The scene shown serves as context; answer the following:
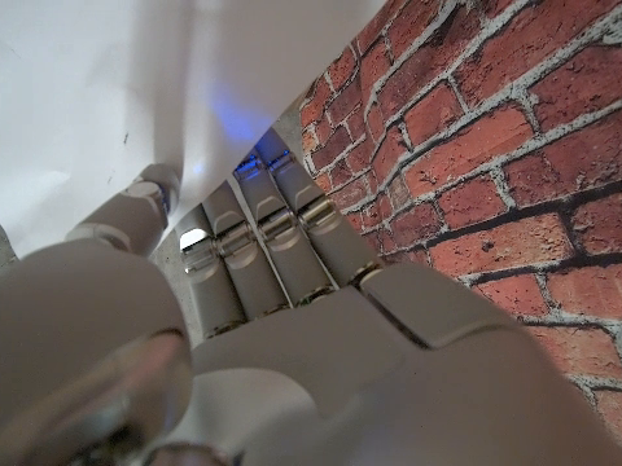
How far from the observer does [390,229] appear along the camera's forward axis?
0.67 metres

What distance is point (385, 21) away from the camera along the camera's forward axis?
0.52 metres

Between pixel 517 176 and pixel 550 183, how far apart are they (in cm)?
3.5

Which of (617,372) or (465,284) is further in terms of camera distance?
(465,284)

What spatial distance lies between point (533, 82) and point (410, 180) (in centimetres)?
19.1

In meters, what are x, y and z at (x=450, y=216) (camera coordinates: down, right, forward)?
(-0.023, 0.213, 0.487)

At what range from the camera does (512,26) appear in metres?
0.37

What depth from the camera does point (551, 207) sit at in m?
0.38

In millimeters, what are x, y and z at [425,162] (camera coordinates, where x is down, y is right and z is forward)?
(-104, 179, 496)

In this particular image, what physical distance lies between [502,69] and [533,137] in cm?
8.5

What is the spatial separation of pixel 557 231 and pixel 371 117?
35.5cm

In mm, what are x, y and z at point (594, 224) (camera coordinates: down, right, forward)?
(-7, 297, 351)

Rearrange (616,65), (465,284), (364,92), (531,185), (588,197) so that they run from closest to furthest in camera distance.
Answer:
(616,65) → (588,197) → (531,185) → (465,284) → (364,92)

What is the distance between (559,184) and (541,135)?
56 mm

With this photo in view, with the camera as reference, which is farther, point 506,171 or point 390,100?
point 390,100

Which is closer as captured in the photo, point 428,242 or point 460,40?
point 460,40

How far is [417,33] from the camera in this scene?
0.47m

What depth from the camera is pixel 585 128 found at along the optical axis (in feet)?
1.12

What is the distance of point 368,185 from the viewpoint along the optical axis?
75.6 cm

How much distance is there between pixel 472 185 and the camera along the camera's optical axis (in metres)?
0.45

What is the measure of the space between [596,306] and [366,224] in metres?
0.47

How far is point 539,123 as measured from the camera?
37.2 cm

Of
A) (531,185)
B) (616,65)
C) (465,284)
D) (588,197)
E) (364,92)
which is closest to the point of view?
(616,65)
